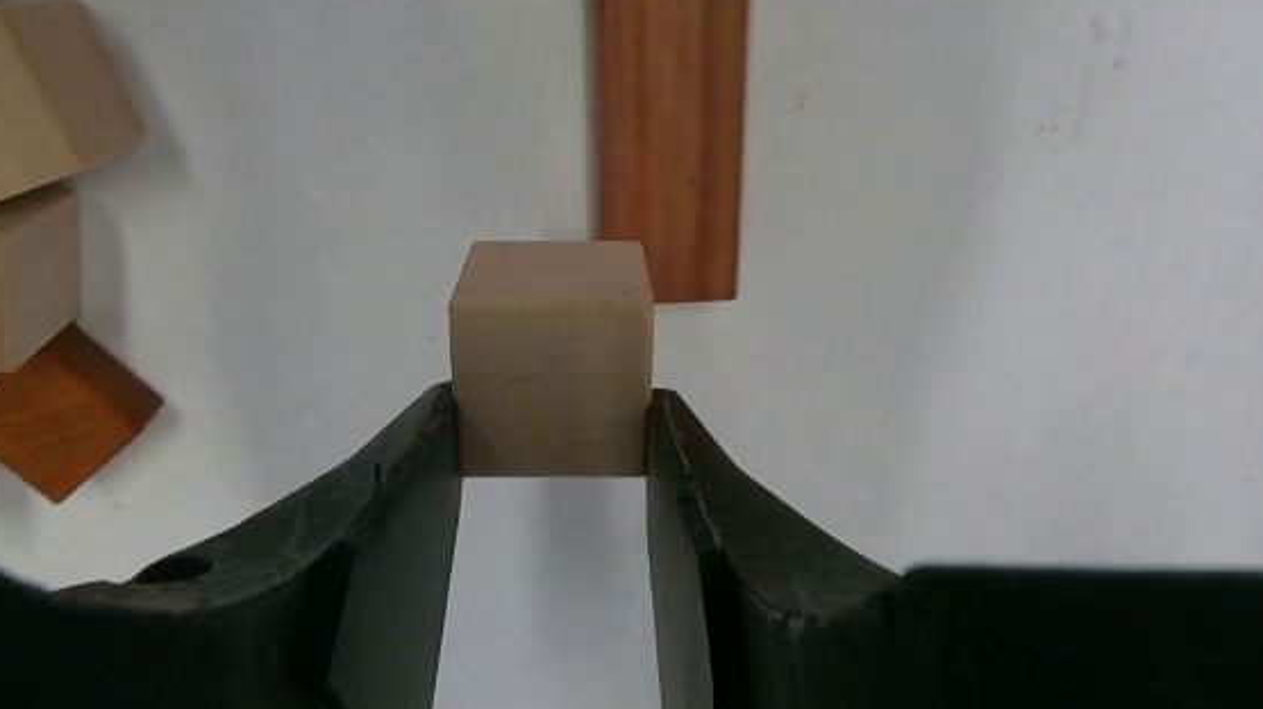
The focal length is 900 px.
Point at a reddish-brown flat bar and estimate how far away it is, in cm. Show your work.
Position in the image: (673, 62)
Endpoints: (594, 72), (746, 72)
Span in the image = 746 − 594 = 152 px
Actual span ≈ 3.0 cm
Distance from the camera = focal length × actual span / span in the image = 900 × 3.0 / 152 = 17.8 cm
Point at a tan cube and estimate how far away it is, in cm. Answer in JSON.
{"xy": [550, 351], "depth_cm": 13.0}
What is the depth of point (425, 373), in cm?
20.9
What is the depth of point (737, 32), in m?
0.171
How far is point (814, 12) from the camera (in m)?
0.185
